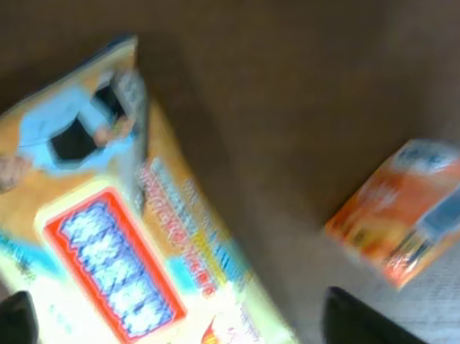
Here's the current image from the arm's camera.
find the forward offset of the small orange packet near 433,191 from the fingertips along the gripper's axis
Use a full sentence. Looking down the gripper's axis, the fingertips are behind the small orange packet near 433,191 by 8.8 cm.
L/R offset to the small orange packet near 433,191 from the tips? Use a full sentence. With respect to the gripper tips, the lateral displacement of the small orange packet near 433,191 is 12.5 cm right.
